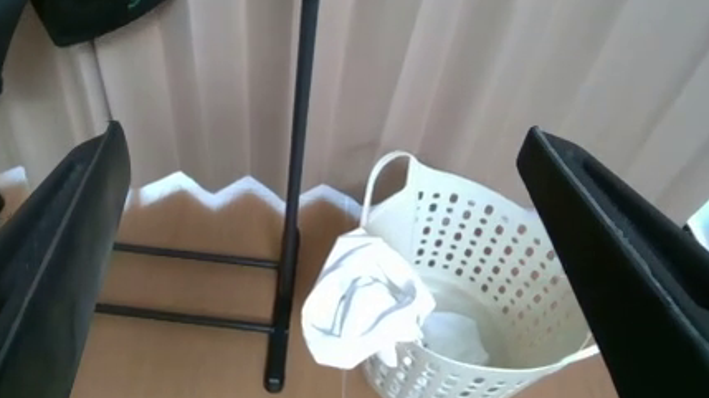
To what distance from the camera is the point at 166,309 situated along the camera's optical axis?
1.140 meters

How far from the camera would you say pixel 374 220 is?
1019mm

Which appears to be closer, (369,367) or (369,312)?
(369,312)

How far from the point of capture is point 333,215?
4.599 ft

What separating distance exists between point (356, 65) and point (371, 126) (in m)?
0.159

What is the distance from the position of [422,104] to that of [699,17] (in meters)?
0.512

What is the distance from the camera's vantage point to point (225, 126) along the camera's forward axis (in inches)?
47.59

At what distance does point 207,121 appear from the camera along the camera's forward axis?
3.830ft

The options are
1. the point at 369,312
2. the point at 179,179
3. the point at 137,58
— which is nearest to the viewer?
the point at 369,312

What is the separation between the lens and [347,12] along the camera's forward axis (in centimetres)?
101.9

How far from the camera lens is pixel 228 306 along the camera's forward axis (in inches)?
46.21

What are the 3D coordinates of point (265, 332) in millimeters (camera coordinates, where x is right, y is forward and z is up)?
(-195, 1139, -287)

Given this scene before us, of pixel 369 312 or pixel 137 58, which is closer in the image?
pixel 369 312

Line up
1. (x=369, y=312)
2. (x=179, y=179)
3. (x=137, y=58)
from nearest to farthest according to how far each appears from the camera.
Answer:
(x=369, y=312)
(x=137, y=58)
(x=179, y=179)

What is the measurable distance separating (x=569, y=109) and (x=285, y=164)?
63.6cm

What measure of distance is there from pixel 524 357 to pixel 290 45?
769mm

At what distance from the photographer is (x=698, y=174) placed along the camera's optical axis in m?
1.329

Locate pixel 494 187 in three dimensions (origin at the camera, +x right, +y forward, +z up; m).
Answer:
(0.337, 1.357, 0.030)

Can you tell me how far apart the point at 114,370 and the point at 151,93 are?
59.6 centimetres

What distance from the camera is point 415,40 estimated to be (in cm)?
102.7

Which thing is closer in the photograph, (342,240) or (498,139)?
(342,240)

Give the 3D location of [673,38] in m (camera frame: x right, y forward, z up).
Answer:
(0.586, 1.047, 0.299)

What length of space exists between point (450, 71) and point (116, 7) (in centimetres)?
65.5
